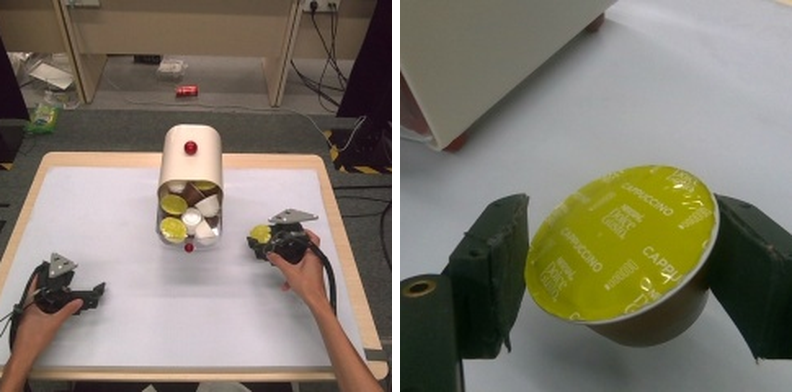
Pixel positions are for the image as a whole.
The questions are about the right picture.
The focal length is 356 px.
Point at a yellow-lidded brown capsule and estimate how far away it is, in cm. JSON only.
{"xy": [624, 245], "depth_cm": 8.3}
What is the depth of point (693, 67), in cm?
21.2
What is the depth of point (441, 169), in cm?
17.0
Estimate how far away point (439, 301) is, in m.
0.061
